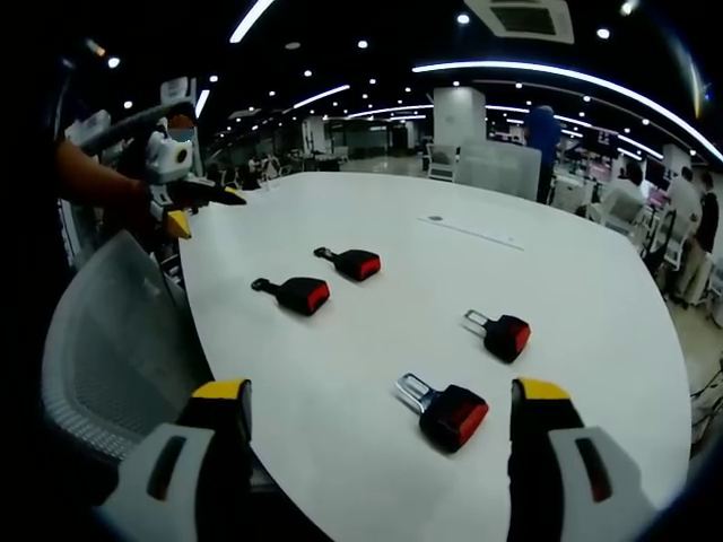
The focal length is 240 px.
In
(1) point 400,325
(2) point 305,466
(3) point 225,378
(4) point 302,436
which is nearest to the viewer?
(2) point 305,466

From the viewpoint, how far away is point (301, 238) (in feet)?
1.795

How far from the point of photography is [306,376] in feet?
0.756

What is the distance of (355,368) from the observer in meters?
0.239

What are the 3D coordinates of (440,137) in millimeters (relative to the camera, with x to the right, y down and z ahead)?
(1652, -3292, 4727)

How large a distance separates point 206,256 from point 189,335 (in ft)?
0.961

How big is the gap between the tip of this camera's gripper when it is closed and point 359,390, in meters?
0.104

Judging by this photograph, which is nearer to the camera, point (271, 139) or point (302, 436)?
point (302, 436)

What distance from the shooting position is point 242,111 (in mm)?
4583

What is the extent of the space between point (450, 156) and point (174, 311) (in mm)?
3213

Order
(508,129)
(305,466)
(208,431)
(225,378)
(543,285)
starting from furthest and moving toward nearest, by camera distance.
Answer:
1. (508,129)
2. (543,285)
3. (225,378)
4. (305,466)
5. (208,431)

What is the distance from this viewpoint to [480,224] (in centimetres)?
59.7

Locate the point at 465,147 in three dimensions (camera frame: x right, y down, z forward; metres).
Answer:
(0.515, -0.696, 1.065)

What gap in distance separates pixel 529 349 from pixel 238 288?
455 mm

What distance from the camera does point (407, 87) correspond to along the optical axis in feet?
15.209

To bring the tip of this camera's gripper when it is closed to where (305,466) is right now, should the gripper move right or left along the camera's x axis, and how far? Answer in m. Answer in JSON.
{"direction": "left", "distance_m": 0.057}

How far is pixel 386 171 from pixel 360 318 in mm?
5669

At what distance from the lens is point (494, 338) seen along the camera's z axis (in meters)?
0.229

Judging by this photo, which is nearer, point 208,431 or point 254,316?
point 208,431

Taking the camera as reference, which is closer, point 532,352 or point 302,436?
point 302,436

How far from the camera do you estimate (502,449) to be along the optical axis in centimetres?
14.4

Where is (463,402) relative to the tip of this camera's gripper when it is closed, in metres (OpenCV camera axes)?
(0.072, 0.039, 0.038)

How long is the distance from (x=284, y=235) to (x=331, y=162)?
5.776 m

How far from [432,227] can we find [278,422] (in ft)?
1.735

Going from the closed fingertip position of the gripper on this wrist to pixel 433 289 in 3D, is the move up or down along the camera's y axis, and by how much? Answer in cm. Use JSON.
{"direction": "up", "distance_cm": 4.4}

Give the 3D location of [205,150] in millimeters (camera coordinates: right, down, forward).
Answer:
(-4397, -3399, 4587)

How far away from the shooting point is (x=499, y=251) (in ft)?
1.492
